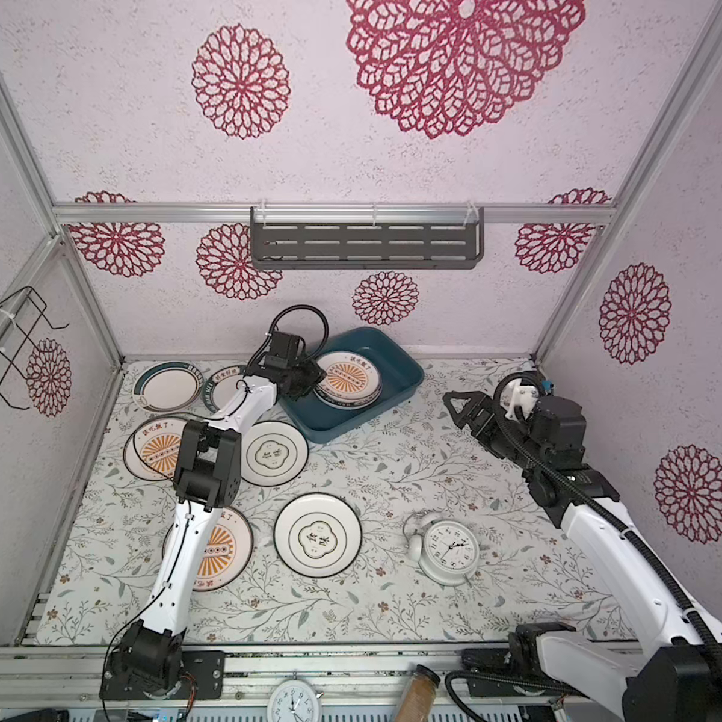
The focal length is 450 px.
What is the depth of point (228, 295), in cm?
113.9
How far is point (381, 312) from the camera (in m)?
1.20
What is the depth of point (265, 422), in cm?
109.4
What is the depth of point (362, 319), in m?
1.21
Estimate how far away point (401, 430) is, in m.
1.09
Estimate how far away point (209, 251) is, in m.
1.04
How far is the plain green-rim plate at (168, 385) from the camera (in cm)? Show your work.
True size ≈ 18.1 cm
Edges: (134, 385), (203, 385)
Apparent size = 203 - 134 = 69 px
Depth = focal length · true size / apparent size = 450 · 18.1 / 69 = 118.0 cm
